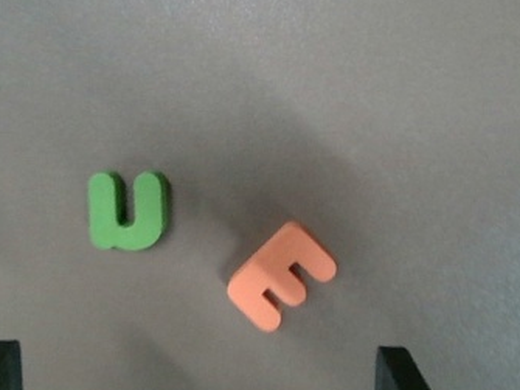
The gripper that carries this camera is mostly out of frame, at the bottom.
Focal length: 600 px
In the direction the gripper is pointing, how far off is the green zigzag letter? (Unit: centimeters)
2.7 cm in the pointing direction.
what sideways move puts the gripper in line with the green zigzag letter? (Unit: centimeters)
Approximately 2.9 cm left.
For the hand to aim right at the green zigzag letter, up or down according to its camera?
Up, in the image.
